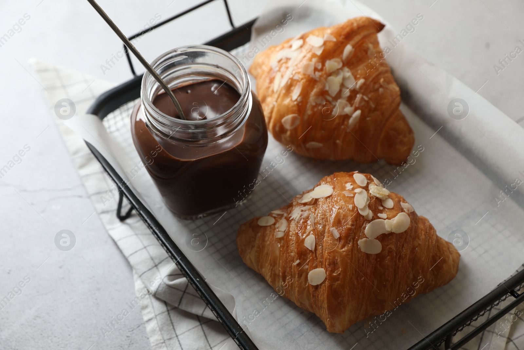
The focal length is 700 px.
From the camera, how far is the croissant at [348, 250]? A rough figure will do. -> ~384 millimetres
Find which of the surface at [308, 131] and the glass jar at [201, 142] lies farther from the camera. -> the surface at [308, 131]
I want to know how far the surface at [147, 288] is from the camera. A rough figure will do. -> ~438 millimetres
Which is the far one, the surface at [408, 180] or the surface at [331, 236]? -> the surface at [408, 180]
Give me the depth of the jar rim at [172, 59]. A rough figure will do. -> ~402 millimetres
